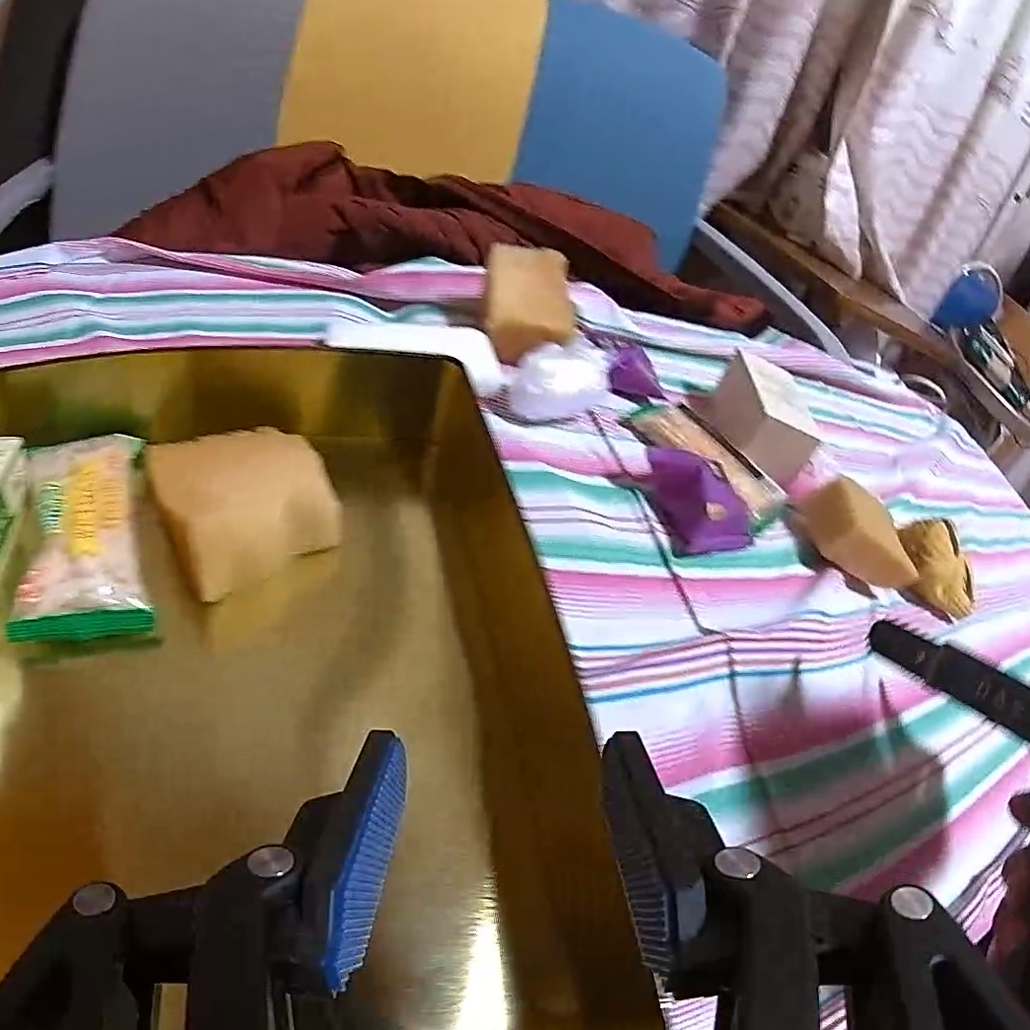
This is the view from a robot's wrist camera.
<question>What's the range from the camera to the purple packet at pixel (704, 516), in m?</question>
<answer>Close to 0.289 meters.</answer>
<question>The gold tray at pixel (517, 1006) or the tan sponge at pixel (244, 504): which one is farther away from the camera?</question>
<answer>Probably the tan sponge.</answer>
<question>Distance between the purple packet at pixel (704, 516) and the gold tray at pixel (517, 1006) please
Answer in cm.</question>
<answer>My estimate is 23.3 centimeters.</answer>
